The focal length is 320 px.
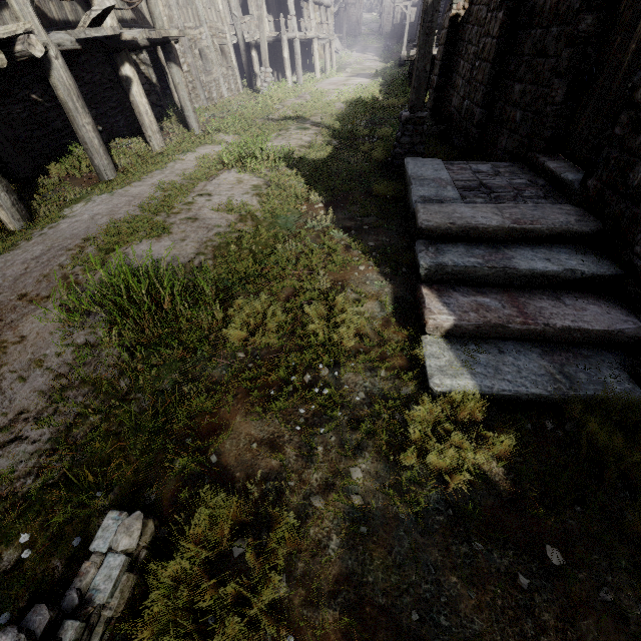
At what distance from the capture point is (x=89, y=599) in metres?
1.96

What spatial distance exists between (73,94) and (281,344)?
24.3ft

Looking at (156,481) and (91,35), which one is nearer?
(156,481)

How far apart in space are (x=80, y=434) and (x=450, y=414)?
136 inches

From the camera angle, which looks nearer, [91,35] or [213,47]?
[91,35]

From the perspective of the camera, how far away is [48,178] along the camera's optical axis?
7.47 m

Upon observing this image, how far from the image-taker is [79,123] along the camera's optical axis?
693 centimetres

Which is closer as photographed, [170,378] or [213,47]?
[170,378]

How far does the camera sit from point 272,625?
82.7 inches

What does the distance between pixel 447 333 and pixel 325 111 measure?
12.7 m

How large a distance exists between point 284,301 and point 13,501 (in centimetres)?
316

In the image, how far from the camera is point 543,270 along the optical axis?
12.6ft

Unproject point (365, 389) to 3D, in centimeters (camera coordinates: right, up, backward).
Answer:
(47, -72, -337)

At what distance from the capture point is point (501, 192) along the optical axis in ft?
17.2

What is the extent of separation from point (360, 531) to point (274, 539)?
650 mm

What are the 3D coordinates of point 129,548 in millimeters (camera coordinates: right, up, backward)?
(-1282, -1532, -2154)

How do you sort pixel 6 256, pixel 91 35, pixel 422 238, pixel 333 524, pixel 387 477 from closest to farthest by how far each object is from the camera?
pixel 333 524 < pixel 387 477 < pixel 422 238 < pixel 6 256 < pixel 91 35

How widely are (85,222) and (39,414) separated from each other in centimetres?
402

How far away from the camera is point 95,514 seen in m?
2.50

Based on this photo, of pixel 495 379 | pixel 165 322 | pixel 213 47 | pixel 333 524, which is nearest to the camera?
pixel 333 524

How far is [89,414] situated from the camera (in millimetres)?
3045

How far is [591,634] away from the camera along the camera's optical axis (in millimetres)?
2039

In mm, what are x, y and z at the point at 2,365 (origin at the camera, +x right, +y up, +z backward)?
(-3440, -482, -3467)
